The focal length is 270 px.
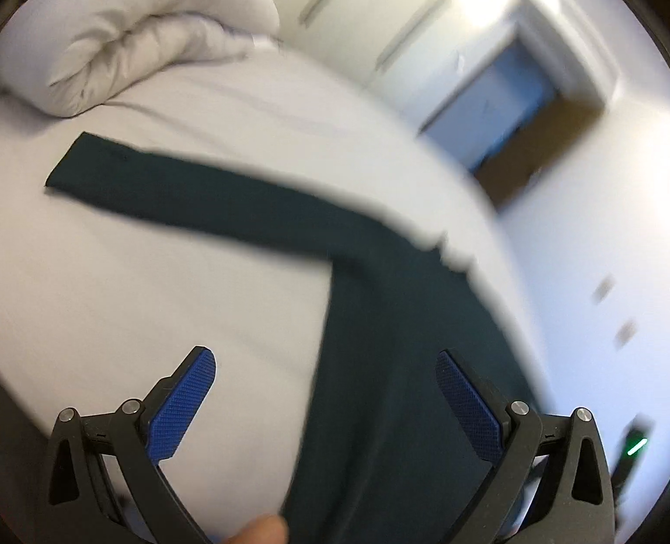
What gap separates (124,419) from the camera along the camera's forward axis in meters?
0.05

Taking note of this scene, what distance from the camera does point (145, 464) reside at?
0.133 feet

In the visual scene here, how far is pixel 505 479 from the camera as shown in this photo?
4.0 cm

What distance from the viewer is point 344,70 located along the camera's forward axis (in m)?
1.84

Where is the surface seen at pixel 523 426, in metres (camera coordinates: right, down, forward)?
(0.059, 0.047, 0.058)

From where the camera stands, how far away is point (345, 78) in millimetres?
1888

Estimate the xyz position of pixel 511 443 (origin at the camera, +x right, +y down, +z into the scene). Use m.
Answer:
(0.050, 0.048, 0.052)

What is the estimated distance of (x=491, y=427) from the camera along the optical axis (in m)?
0.07

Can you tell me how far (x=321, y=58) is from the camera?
5.877 feet

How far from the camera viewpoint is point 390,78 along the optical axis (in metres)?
1.82

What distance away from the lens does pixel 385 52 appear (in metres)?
1.66

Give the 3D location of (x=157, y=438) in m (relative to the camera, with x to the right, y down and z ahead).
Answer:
(-0.053, 0.050, 0.057)
